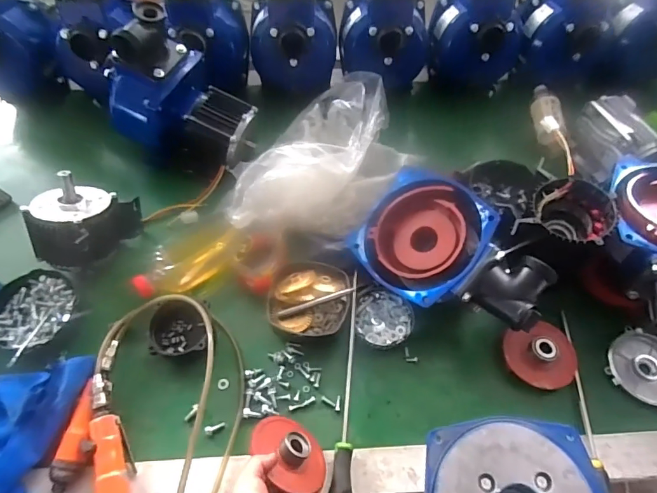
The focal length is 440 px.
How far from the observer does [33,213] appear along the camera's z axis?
0.712m

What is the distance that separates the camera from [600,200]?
72.9 centimetres

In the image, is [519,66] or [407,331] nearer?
[407,331]

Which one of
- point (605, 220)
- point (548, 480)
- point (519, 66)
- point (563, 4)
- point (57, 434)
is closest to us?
point (548, 480)

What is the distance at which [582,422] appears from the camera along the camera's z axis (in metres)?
0.675

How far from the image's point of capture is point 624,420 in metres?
0.670

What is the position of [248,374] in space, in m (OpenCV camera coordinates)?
(-0.128, 0.205, 0.707)

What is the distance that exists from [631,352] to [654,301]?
0.404ft

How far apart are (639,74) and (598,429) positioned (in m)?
0.888

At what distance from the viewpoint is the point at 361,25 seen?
3.148 ft

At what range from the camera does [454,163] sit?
3.686ft

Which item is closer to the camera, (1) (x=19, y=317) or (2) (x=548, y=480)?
(2) (x=548, y=480)

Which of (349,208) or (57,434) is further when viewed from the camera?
(349,208)

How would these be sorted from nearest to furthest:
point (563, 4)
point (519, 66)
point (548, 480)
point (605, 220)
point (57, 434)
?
point (548, 480), point (57, 434), point (605, 220), point (563, 4), point (519, 66)

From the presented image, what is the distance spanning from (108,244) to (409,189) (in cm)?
54.2

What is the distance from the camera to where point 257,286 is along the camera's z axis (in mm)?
765

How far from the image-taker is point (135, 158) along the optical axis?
1035mm

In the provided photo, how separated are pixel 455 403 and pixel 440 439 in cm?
19.7

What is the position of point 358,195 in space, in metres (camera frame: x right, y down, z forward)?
(0.057, -0.097, 0.833)

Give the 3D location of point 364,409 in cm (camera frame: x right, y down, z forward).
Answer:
(5.5, 25.2, 68.1)

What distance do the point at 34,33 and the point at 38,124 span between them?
0.639ft

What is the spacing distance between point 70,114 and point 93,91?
78mm

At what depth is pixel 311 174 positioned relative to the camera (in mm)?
799
